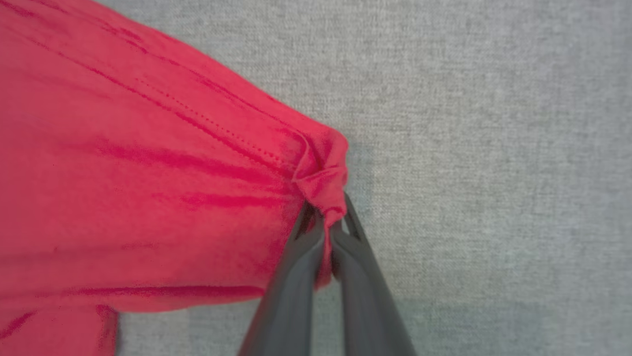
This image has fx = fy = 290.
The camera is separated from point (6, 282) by 4.2 inches.
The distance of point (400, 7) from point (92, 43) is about 4.6 inches.
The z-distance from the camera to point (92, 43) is 4.0 inches.
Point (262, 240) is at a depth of 4.1 inches.
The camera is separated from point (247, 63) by 4.1 inches.
